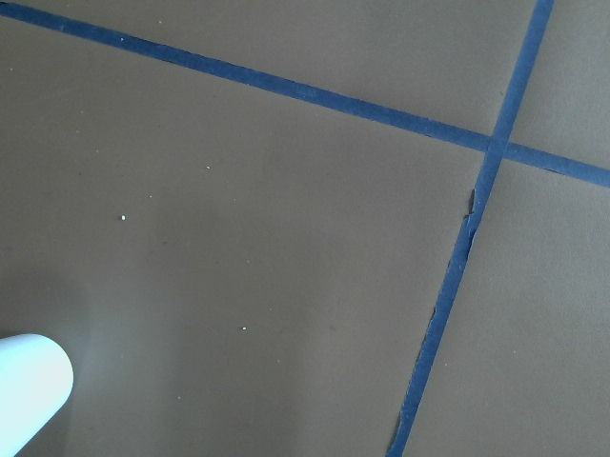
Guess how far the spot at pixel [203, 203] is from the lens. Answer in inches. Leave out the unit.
11.2
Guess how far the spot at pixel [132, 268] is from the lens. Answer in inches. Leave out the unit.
11.5
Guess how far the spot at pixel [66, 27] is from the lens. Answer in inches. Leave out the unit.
11.2
